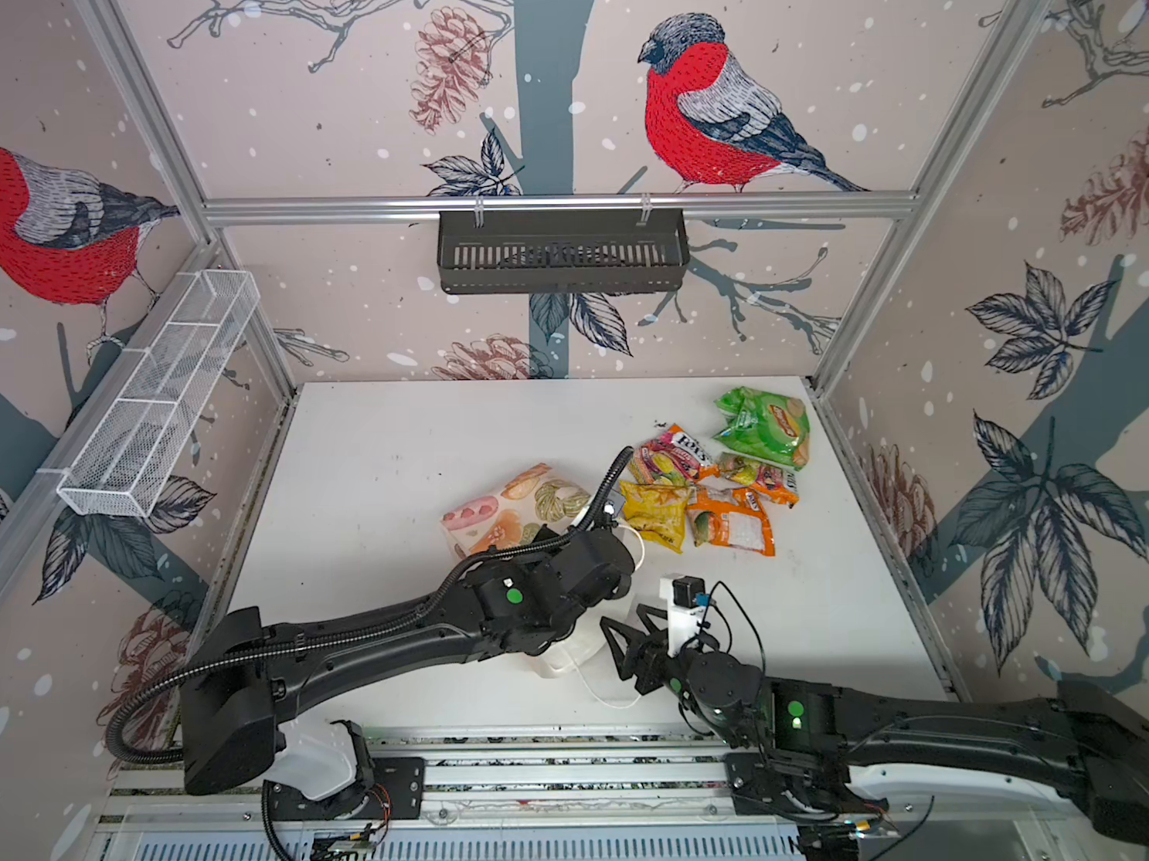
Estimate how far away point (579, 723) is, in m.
0.806
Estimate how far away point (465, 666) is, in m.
0.505
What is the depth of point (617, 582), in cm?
55.1
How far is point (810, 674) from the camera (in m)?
0.846
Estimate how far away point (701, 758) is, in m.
0.776
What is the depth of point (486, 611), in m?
0.512
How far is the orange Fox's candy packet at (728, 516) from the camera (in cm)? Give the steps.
Real size ≈ 14.7 cm
Edges: (686, 509), (770, 524)
Apparent size = √((770 - 686)² + (524 - 509)²) = 85 px
Focal length ≈ 560 px
Depth = focal length · real size / apparent size = 560 · 14.7 / 85 = 96.8 cm
